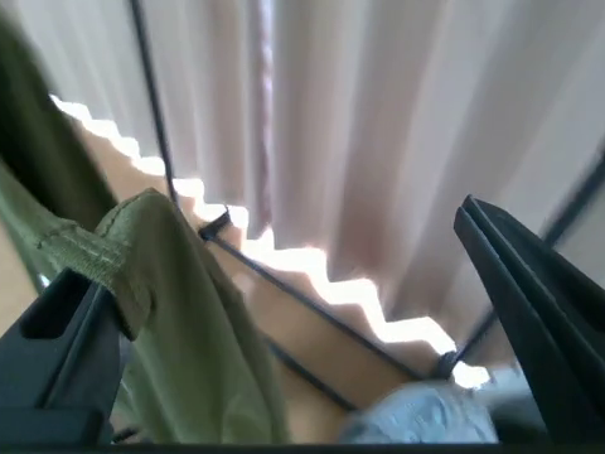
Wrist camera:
camera to the spot at pixel 553,101 distance pls
I need it in centimetres.
=> 55.4
Find the depth of the spot at pixel 380,71. I need it in centimetres.
=> 67.7
What's the distance between the spot at pixel 280,307 and the spot at pixel 591,53? I need it in centimetres.
=> 83.5
What distance is the spot at pixel 280,307 from the camera at? I need it in centimetres.
=> 109.8
Range to the spot at pixel 490,98? I need it in centimetres.
=> 59.1
Determine whether the spot at pixel 524,186 is located at a distance greater than 100 centimeters from the camera.
=> nope
